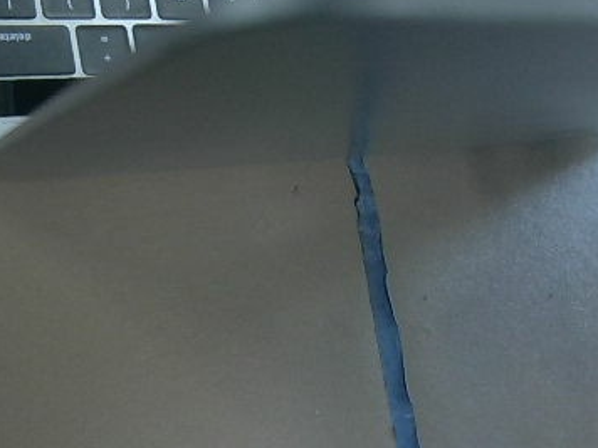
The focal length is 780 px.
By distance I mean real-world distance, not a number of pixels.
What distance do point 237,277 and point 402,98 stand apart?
0.434 ft

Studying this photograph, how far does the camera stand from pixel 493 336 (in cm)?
31.5

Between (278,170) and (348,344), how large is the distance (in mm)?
69

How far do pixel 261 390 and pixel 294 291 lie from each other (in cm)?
3.7

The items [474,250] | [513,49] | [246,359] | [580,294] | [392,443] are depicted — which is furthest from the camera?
[580,294]

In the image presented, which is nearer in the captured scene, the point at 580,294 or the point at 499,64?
the point at 499,64

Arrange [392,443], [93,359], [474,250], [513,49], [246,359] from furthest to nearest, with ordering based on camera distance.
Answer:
[474,250] → [392,443] → [246,359] → [93,359] → [513,49]

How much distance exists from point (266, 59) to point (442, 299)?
0.223m

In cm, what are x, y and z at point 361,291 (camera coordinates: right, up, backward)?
(2.3, -2.5, -29.2)

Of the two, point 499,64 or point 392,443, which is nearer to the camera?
point 499,64

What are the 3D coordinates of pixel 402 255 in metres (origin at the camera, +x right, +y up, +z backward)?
(0.039, -0.012, -0.303)

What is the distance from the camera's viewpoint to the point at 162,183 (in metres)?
0.263

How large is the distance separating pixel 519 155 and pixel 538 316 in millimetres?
68

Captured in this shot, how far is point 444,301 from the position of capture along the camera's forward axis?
0.308 m

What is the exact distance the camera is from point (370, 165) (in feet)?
0.995

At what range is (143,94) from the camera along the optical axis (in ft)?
0.360

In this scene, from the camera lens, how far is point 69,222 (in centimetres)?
24.6

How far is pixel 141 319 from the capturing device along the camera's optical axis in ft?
0.826

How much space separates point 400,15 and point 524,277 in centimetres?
25.8

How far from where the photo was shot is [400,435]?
28.8cm

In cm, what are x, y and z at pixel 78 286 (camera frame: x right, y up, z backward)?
(-7.0, -2.0, -24.4)

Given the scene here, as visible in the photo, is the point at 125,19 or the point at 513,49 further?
the point at 125,19

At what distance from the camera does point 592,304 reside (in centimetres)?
34.2
